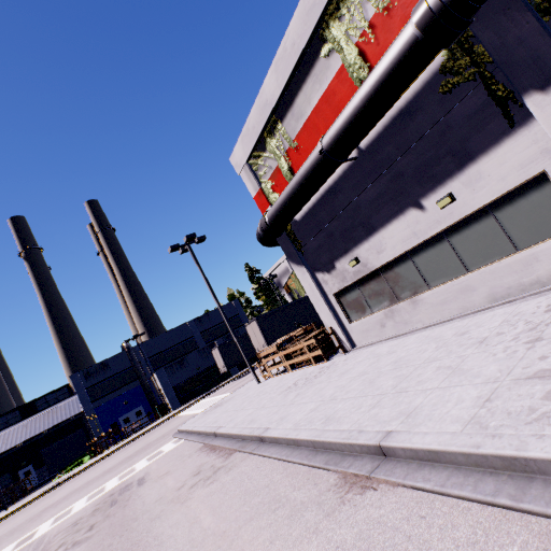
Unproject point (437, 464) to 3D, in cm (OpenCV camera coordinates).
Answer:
(202, 234, 428)

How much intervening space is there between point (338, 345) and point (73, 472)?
104ft

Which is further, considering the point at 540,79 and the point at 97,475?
the point at 97,475

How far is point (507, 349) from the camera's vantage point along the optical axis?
230 inches

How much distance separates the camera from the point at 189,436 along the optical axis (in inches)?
687

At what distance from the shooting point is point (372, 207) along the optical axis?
11.6m

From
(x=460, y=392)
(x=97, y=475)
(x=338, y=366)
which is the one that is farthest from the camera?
(x=97, y=475)

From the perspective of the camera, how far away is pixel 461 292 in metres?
10.2

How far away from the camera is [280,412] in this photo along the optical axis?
1067 centimetres

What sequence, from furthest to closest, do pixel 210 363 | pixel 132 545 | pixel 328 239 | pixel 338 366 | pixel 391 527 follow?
pixel 210 363 → pixel 328 239 → pixel 338 366 → pixel 132 545 → pixel 391 527

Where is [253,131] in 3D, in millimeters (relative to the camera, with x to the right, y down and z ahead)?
(-946, -6375, 15065)

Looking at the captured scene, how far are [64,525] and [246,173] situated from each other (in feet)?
53.3

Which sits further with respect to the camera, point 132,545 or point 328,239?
point 328,239

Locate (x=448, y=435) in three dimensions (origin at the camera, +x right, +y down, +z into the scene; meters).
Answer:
(2.18, 2.00, 4.32)

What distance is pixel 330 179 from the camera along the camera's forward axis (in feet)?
41.8

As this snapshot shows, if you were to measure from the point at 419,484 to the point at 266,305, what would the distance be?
48889mm

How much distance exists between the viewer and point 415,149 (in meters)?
9.65

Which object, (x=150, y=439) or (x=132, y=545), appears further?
(x=150, y=439)

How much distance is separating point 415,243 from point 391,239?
926mm

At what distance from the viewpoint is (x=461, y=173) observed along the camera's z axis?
29.2 feet

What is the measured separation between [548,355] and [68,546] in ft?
43.7

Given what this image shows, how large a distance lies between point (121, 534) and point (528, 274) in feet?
39.6

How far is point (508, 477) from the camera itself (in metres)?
3.44
